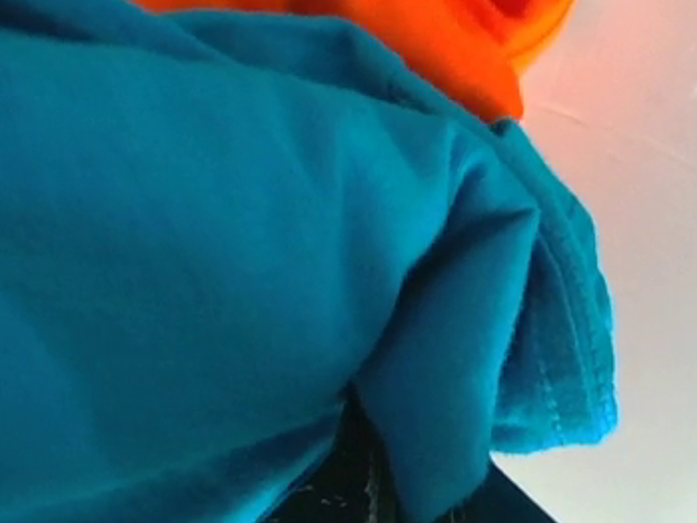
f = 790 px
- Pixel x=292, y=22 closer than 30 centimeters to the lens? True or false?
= true
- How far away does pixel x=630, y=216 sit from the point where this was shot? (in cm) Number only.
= 18.1
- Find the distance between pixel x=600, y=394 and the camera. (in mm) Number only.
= 123
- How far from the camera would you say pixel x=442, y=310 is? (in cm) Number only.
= 11.1
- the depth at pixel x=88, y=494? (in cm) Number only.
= 11.9
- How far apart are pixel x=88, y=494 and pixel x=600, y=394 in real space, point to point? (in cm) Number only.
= 8.1
